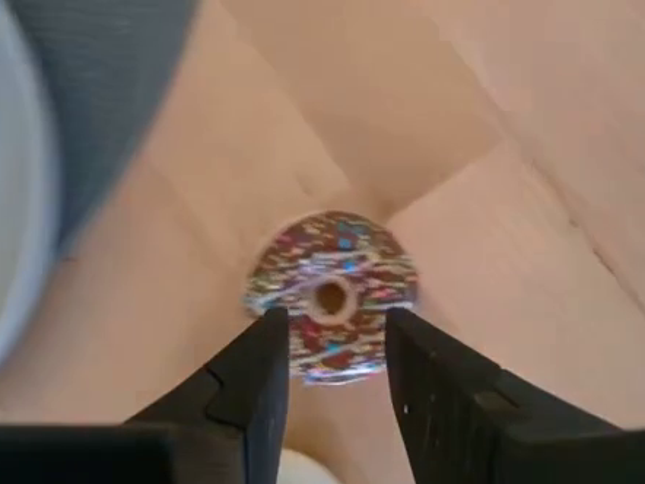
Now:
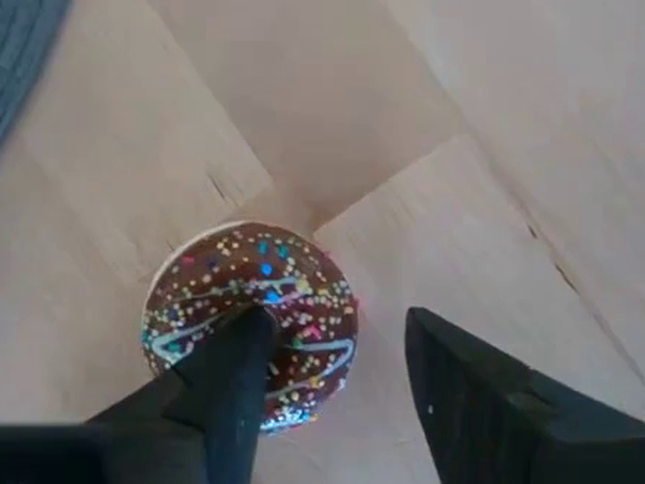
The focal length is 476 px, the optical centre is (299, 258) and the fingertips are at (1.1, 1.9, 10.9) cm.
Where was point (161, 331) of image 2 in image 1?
[260, 292]
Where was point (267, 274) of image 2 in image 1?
[345, 248]
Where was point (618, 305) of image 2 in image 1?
out of view
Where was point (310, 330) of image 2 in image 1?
[379, 292]
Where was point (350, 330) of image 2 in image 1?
[414, 293]
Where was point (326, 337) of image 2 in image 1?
[393, 298]
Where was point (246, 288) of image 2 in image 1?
[328, 259]
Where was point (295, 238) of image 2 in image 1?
[367, 221]
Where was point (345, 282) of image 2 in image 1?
[408, 256]
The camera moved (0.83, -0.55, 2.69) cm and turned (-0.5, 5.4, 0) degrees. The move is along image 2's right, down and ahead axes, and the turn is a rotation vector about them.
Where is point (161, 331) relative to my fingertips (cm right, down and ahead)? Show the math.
Match in image 1: (260, 292)
Lens distortion: small
Without the rotation = (260, 292) rotated by (0.5, -5.4, 0) degrees = (214, 288)
Shift in x = 214 − 161 = 53 px
Pixels from centre = 214 − 299 = -85 px
Depth = (focal length × move right − pixels from centre × move ahead) / shift = (476 × 0.83 − (-85) × 2.69) / 53 = (395.08 − (-228.65)) / 53 = 623.73 / 53 = 11.8 cm
Right of the camera = (x − centre x) × depth / focal length = (161 − 299) × 11.8 / 476 = -3.4 cm
Down from the camera = (y − centre y) × depth / focal length = (331 − 258) × 11.8 / 476 = 1.8 cm
Offset = (right, down, depth) − fingertips = (-3.4, 1.8, 11.8) − (1.1, 1.9, 10.9) = (-4.5, -0.1, 0.9) cm
Between the fingers? maybe
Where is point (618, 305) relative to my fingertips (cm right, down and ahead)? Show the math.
Match in image 1: out of view, so can't triangulate
Estimated depth ≈ 12.0 cm
Right of the camera = (x − centre x) × depth / focal length = (618 − 299) × 12.0 / 476 = 8.0 cm
Down from the camera = (y − centre y) × depth / focal length = (305 − 258) × 12.0 / 476 = 1.2 cm
Offset = (right, down, depth) − fingertips = (8.0, 1.2, 12.0) − (1.1, 1.9, 10.9) = (6.9, -0.7, 1.1) cm
Between the fingers? no
